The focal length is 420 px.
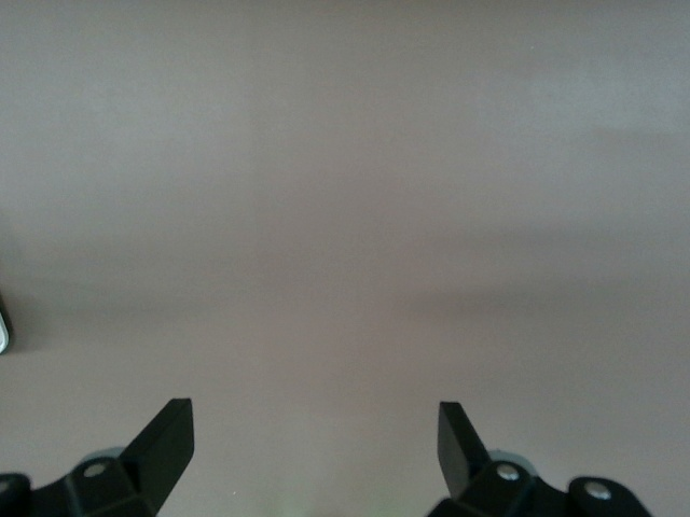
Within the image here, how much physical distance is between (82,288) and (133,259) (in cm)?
8.9

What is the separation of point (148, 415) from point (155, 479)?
0.598 meters

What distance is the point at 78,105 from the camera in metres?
0.523

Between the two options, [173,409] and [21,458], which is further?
[21,458]

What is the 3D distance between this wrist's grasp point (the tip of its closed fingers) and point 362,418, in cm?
51.1

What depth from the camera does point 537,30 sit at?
50.3 cm

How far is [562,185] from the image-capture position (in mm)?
551

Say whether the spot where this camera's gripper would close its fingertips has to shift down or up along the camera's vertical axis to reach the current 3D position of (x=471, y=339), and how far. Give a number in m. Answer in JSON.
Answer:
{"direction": "down", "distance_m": 0.056}

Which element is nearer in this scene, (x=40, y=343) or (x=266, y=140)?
(x=266, y=140)

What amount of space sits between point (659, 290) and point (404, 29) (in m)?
0.501

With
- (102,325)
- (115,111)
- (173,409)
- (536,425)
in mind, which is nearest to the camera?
(173,409)

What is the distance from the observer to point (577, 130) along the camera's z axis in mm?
533

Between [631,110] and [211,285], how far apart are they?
23.60 inches

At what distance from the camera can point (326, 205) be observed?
55.7 centimetres

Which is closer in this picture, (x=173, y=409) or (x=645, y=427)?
(x=173, y=409)

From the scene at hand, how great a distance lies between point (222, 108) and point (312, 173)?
13.8 centimetres

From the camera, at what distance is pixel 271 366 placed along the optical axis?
2.023 ft

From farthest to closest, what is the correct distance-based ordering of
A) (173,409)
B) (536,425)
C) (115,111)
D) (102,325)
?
1. (536,425)
2. (102,325)
3. (115,111)
4. (173,409)

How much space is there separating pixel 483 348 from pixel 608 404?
8.77 inches

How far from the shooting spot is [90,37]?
1.650 ft

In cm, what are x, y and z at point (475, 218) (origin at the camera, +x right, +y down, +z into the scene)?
(17.3, -5.7, 56.2)

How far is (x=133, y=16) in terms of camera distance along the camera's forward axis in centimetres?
49.8

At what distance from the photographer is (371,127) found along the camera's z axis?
1.745 ft

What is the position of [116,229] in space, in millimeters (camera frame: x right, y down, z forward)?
(-314, -41, 564)

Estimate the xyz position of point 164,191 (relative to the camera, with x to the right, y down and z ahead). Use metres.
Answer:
(-0.243, -0.092, 0.551)

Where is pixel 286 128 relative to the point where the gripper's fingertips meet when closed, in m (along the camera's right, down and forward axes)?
(-0.068, -0.228, 0.368)

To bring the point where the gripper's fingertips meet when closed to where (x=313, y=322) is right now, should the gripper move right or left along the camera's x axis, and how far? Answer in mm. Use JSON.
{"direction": "left", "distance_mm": 39}
